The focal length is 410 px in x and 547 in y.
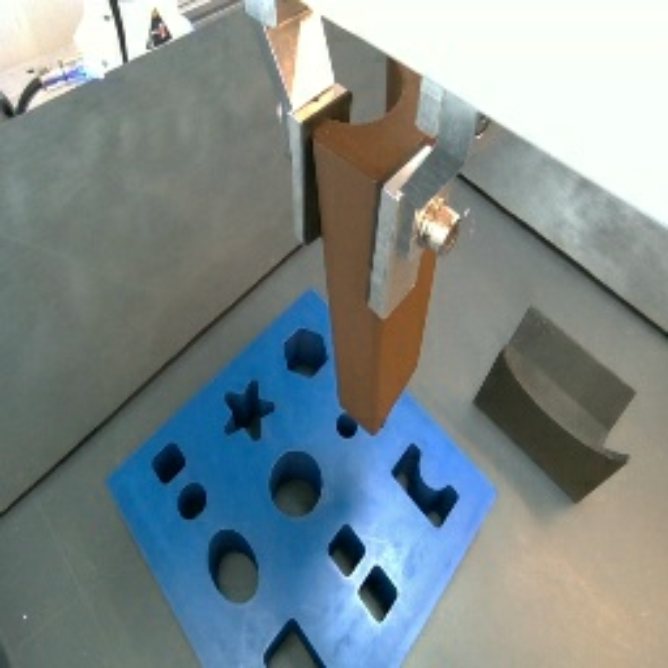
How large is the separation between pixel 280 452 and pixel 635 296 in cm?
46.6

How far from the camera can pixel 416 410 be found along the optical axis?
370 mm

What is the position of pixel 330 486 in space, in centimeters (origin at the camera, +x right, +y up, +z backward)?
(0.3, -9.2, -33.3)

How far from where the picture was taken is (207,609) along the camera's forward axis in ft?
0.944

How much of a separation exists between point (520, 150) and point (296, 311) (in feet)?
1.216

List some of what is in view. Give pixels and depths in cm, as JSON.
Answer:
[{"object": "blue board", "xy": [183, 512], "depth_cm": 33.2}]

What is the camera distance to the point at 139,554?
346mm

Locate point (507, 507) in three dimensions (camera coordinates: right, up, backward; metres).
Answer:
(0.172, -0.122, -0.386)

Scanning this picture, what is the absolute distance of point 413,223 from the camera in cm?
11.4

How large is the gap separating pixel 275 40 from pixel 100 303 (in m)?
0.336

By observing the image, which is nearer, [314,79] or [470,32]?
[470,32]

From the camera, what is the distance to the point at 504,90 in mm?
71

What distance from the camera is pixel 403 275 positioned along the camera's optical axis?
0.138 meters

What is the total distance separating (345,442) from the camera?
1.154ft

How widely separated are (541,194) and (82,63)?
679 millimetres

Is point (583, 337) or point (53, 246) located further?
point (583, 337)

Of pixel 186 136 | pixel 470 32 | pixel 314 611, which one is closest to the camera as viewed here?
pixel 470 32

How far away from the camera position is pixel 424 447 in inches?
13.95
